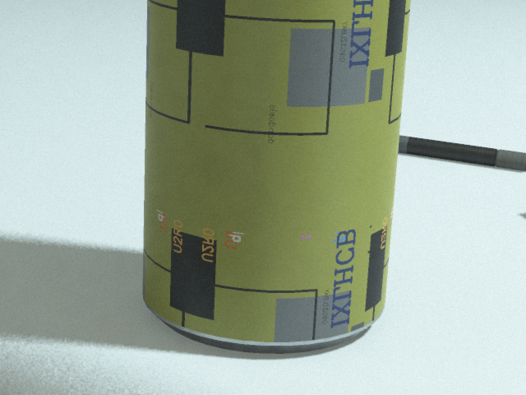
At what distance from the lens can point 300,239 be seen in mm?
269

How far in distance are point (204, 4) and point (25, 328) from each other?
97 millimetres

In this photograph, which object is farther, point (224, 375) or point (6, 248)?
point (6, 248)

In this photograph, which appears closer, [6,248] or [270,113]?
[270,113]

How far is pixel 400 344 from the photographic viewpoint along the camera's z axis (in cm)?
29.0

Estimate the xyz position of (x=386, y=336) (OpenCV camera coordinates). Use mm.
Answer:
(32, 36, 294)

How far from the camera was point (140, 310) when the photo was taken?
0.303 meters

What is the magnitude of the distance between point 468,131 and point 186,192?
0.906 ft

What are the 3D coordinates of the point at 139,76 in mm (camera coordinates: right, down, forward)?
(-67, -66, 609)

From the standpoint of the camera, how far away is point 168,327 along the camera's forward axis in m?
0.294

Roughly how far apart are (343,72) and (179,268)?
0.209 feet

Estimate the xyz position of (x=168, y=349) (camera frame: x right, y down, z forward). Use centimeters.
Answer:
(-2.4, 3.8, 28.1)

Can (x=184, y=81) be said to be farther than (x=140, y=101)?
No

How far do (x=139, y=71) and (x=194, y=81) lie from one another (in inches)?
14.39

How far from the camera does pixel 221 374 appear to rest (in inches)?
10.59

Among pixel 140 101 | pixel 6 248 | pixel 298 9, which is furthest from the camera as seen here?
pixel 140 101

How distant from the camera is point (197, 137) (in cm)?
26.6

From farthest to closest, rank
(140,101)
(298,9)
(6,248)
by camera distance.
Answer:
1. (140,101)
2. (6,248)
3. (298,9)

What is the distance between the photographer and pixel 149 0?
0.275 metres

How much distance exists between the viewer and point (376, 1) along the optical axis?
25.9cm

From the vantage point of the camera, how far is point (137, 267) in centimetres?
33.4

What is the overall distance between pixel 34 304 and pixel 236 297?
6.4cm
